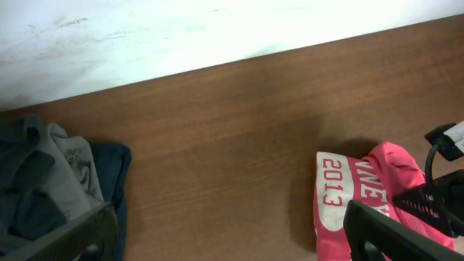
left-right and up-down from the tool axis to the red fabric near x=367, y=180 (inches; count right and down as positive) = 9, 7
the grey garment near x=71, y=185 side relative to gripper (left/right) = left
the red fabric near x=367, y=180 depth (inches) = 15
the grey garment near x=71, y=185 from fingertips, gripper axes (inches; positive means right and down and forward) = -8, 5, 7
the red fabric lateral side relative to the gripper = right
